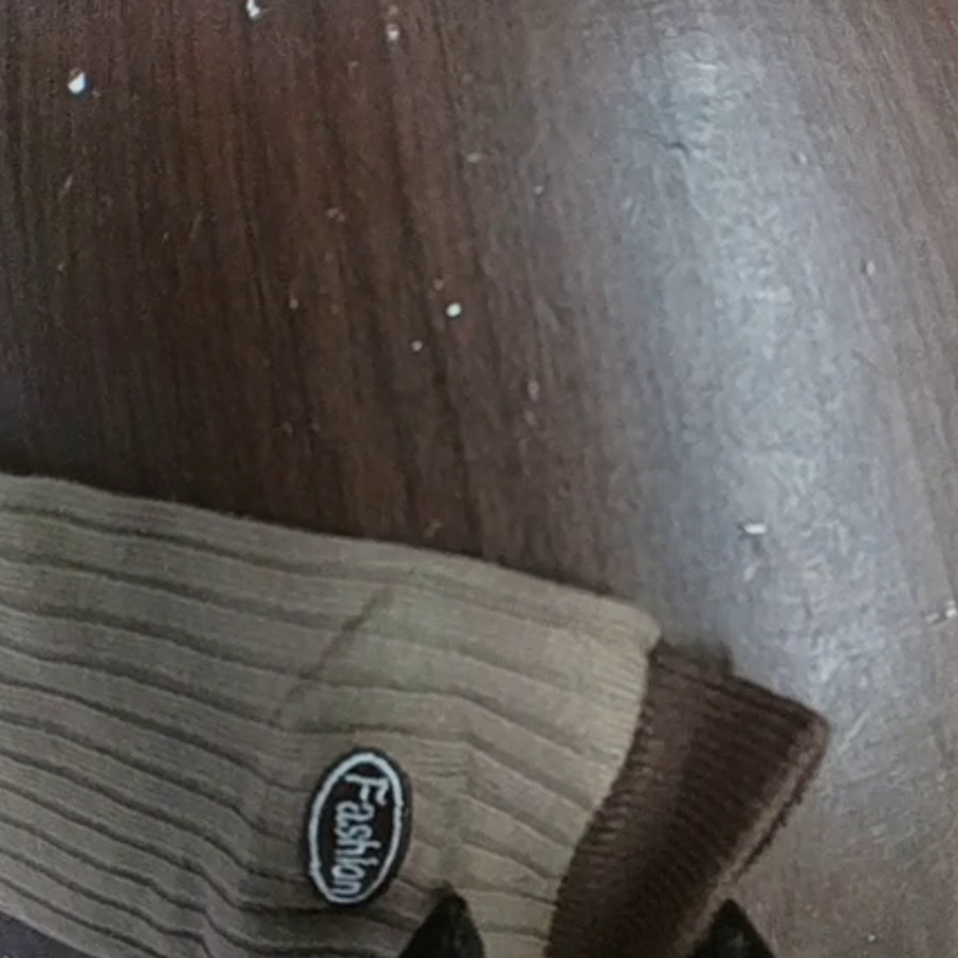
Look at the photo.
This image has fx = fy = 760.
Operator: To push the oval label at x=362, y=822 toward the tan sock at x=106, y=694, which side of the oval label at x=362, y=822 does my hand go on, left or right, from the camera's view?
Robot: right
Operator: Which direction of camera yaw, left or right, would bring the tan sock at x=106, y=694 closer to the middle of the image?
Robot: left
